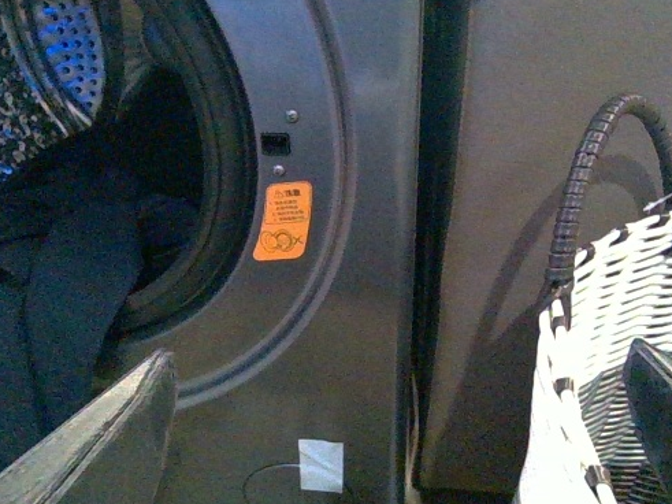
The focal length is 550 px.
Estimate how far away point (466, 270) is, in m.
0.400
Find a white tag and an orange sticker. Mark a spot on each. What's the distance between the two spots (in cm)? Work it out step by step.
White tag: at (322, 458), depth ~ 50.2 cm
Orange sticker: at (282, 241), depth ~ 38.1 cm
Offset in the image plane ~ 20.3 cm
Depth offset = 50.2 - 38.1 = 12.1 cm
Straight-line distance = sqrt(offset in the image plane**2 + depth offset**2) = sqrt(20.3**2 + 12.1**2) = 23.6 cm
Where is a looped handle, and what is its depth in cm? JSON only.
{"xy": [626, 104], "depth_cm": 26.5}
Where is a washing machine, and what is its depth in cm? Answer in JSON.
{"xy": [257, 22], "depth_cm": 30.6}
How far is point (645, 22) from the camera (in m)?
0.303
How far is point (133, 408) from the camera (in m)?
0.086
